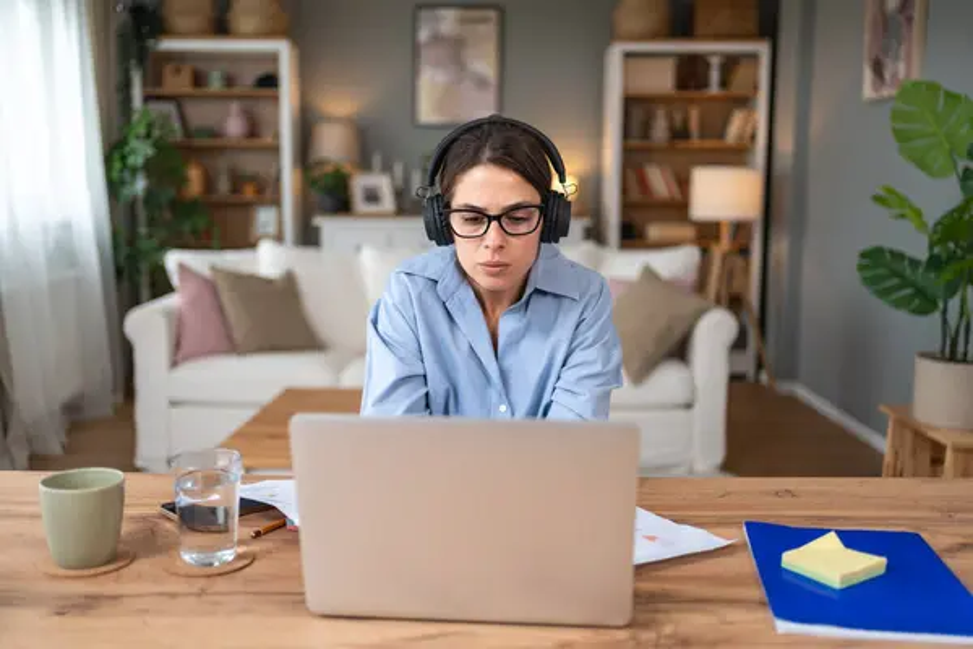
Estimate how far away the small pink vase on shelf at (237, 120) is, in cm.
587.1
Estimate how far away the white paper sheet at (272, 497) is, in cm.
121.7
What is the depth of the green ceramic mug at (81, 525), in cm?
97.3
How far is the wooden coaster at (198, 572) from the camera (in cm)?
99.4
